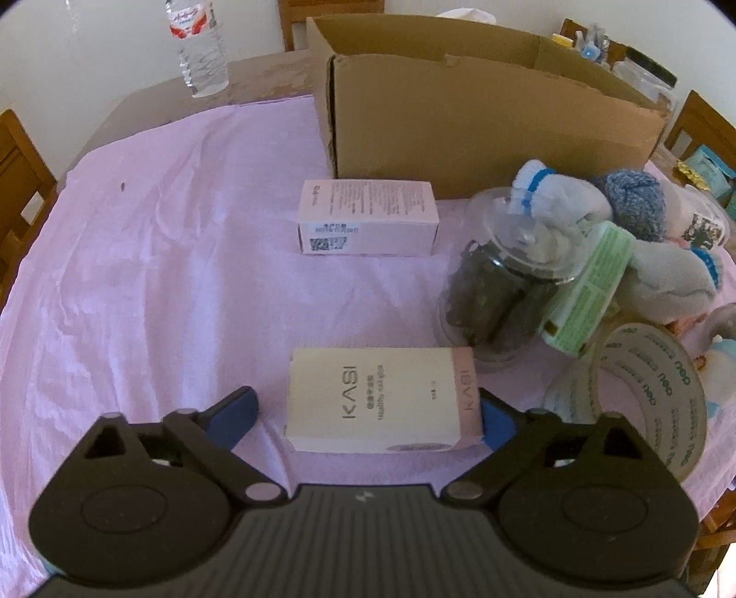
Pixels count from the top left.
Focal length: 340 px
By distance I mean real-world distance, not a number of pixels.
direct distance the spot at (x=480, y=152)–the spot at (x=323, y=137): 4.6 inches.
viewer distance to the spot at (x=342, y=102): 6.2 inches.
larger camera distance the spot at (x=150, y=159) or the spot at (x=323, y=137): The spot at (x=150, y=159).
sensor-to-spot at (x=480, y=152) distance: 7.7 inches.
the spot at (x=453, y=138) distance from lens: 7.2 inches.
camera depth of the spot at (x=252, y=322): 6.7 inches.
